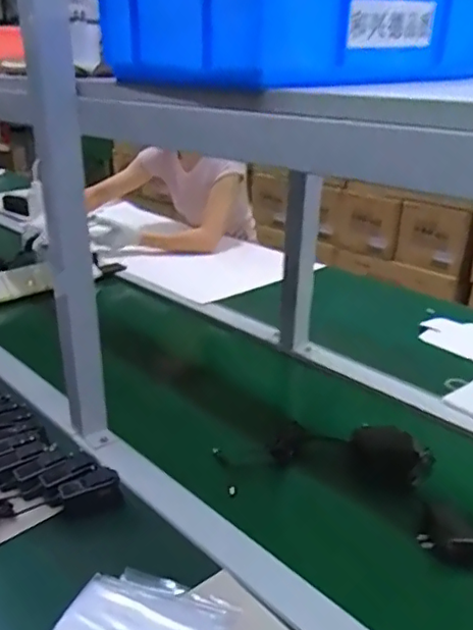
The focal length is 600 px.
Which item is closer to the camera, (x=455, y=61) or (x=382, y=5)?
(x=382, y=5)

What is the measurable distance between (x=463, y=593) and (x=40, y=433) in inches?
22.86

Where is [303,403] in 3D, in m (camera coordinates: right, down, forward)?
(0.128, 0.173, 1.157)

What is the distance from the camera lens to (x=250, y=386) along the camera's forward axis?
1.247 metres

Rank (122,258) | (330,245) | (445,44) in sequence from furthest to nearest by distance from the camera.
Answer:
1. (330,245)
2. (122,258)
3. (445,44)

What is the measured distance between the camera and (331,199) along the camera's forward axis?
2830mm

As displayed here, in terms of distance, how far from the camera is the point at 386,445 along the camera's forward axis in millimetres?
796

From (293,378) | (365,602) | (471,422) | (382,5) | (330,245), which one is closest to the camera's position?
(382,5)

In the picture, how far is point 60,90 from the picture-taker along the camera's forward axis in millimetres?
698

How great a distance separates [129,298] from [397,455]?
0.957 meters

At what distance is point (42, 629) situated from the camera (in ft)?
1.758

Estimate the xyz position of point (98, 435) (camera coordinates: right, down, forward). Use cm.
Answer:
(-19.9, 17.5, 84.0)

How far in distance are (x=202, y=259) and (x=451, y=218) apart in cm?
127.3

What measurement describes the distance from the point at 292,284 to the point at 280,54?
2.001ft

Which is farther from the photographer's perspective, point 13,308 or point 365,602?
point 13,308

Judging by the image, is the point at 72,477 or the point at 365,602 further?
the point at 365,602

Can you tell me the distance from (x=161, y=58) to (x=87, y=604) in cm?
54.3

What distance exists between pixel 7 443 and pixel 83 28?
55.2cm

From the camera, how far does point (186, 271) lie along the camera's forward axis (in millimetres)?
1637

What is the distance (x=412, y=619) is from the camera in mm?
752

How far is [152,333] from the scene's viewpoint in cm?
163.3

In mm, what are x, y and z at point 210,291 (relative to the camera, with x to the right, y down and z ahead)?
(-75, -63, 1700)

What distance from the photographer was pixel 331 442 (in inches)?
32.18
